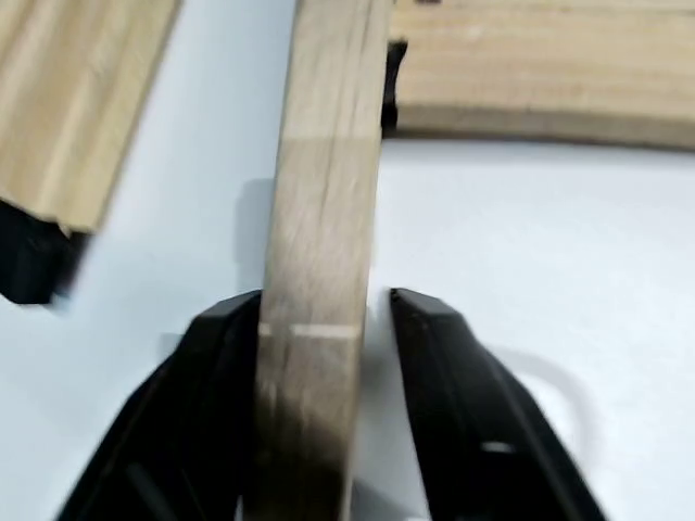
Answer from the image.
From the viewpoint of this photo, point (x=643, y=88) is 3.6 inches away.
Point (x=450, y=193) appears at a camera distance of 4.2 inches.
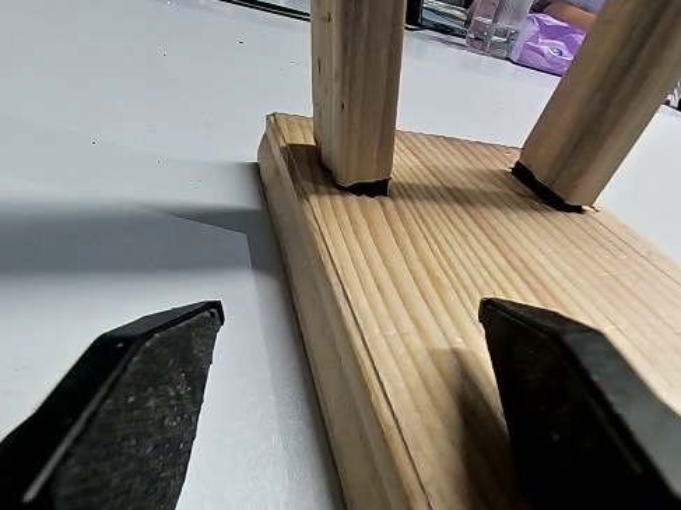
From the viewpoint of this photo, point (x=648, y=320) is 5.1 inches away.
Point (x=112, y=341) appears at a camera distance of 2.6 inches.
